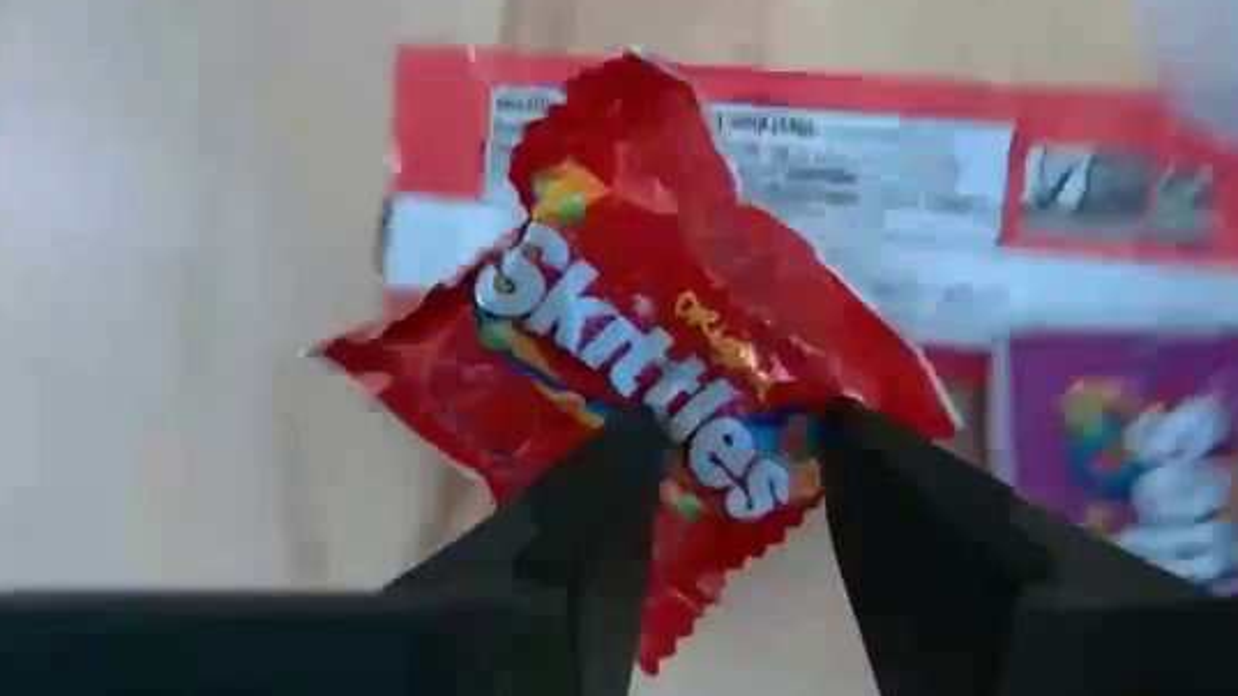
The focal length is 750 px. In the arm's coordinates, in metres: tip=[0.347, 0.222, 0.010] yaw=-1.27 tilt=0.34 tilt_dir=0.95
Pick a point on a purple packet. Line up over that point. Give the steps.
Purple packet: at (1188, 450)
Going straight down, the gripper lands at: (750, 441)
Gap right in the image ≈ 0.061 m
Gap up in the image ≈ 0.000 m
Image right, in the arm's axes = (cos(yaw), sin(yaw)) = (cos(-1.27), sin(-1.27)) = (0.296, -0.955)
Image up, in the arm's axes = (-sin(yaw), cos(yaw)) = (0.955, 0.296)
Move = gap right · image right + gap up · image up = 0.061 · (0.296, -0.955) + 0.000 · (0.955, 0.296) = (0.018, -0.058) m
Goal = tip + move = (0.347, 0.222) + (0.018, -0.058) = (0.365, 0.164) m
Distance to move = √(0.018² + (-0.058)²) = 0.061 m
Lined up before the move (within 0.02 m)? 0.061 ≥ 0.02, so no
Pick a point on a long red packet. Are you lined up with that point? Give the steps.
Long red packet: at (909, 171)
Going straight down, the gripper lands at: (750, 441)
Gap right in the image ≈ 0.023 m
Gap up in the image ≈ 0.040 m
Image right, in the arm's axes = (cos(yaw), sin(yaw)) = (cos(-1.27), sin(-1.27)) = (0.296, -0.955)
Image up, in the arm's axes = (-sin(yaw), cos(yaw)) = (0.955, 0.296)
Move = gap right · image right + gap up · image up = 0.023 · (0.296, -0.955) + 0.040 · (0.955, 0.296) = (0.045, -0.010) m
Goal = tip + move = (0.347, 0.222) + (0.045, -0.010) = (0.392, 0.212) m
Distance to move = √(0.045² + (-0.010)²) = 0.046 m
Lined up (within 0.02 m)? 0.046 ≥ 0.02, so no
